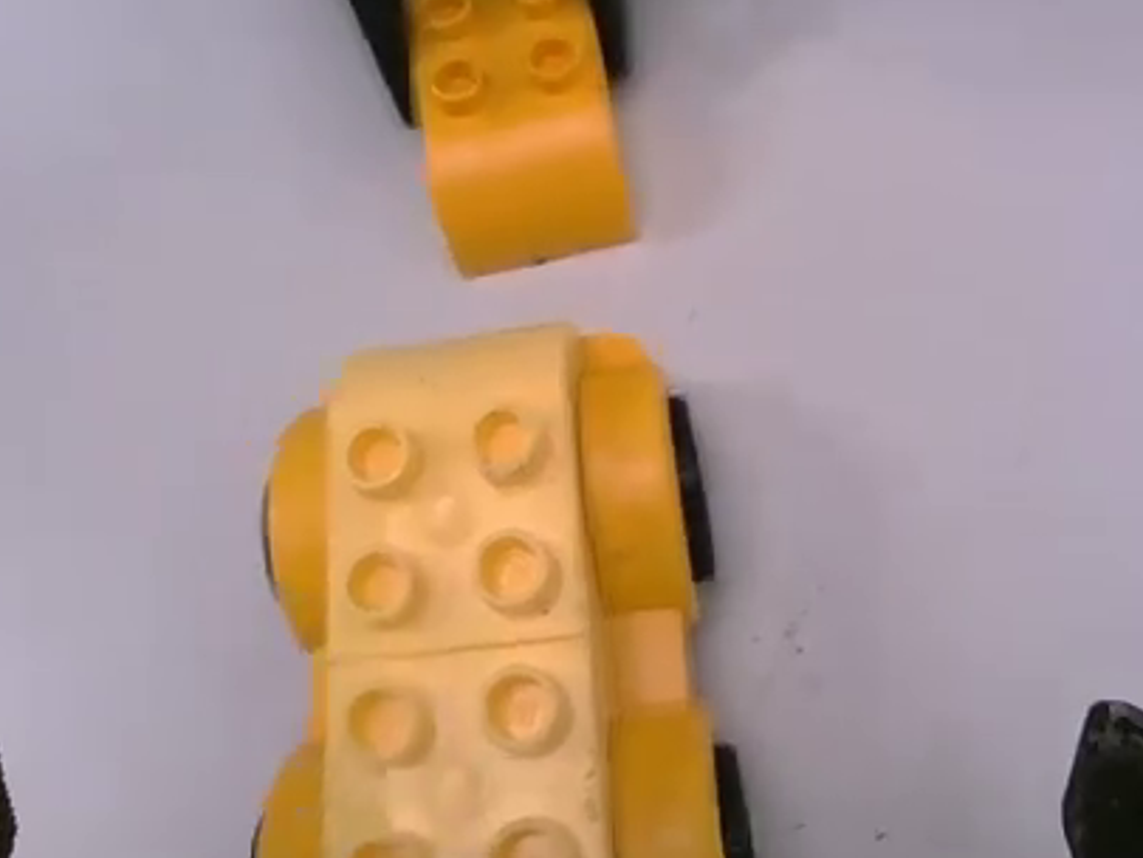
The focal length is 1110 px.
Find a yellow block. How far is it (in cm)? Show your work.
Location: (506, 60)
Edges: (423, 129), (609, 92)
Size in the image = sqrt((609 - 423)^2 + (129 - 92)^2) = 190 px
Real size: about 3.1 cm
Depth = focal length * real size / size in the image = 1110 * 3.1 / 190 = 18.1 cm
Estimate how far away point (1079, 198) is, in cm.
17.7
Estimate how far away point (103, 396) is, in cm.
20.1
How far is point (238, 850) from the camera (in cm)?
16.3
